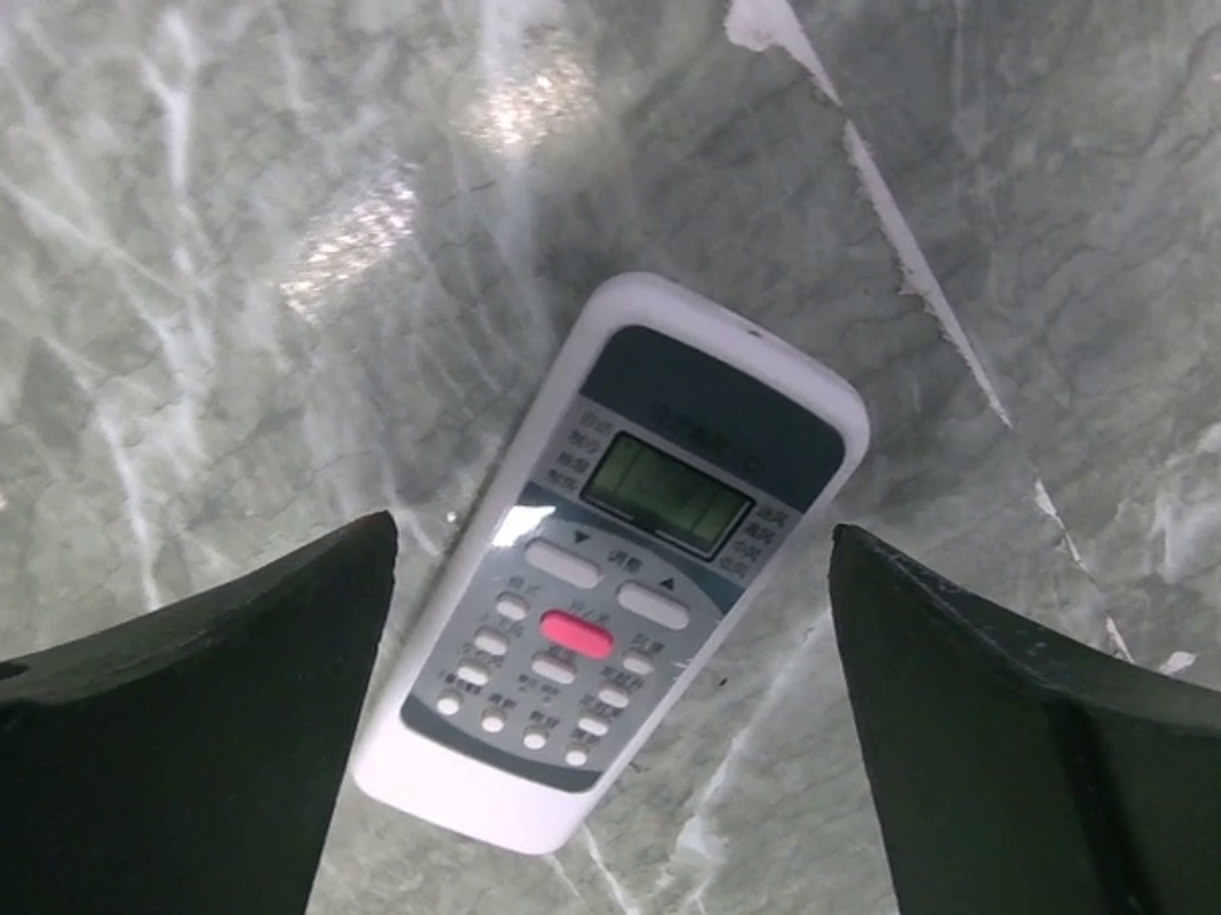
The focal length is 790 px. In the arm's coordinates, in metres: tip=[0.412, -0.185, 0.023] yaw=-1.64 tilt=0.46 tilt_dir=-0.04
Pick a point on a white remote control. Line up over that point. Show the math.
White remote control: pixel (682, 442)
Spot straight below the gripper: (610, 540)
Offset right in the image ≈ 0.012 m
Offset up in the image ≈ 0.024 m
Image right, in the arm's axes = (cos(yaw), sin(yaw)) = (cos(-1.64), sin(-1.64)) = (-0.069, -0.998)
Image up, in the arm's axes = (-sin(yaw), cos(yaw)) = (0.998, -0.069)
Move = offset right * image right + offset up * image up = 0.012 * (-0.069, -0.998) + 0.024 * (0.998, -0.069) = (0.023, -0.014) m
Goal = tip + move = (0.412, -0.185) + (0.023, -0.014) = (0.435, -0.199) m
Distance to move = sqrt(0.023^2 + (-0.014)^2) = 0.027 m
Lined up before the move (within 0.02 m)? 0.027 >= 0.02, so no
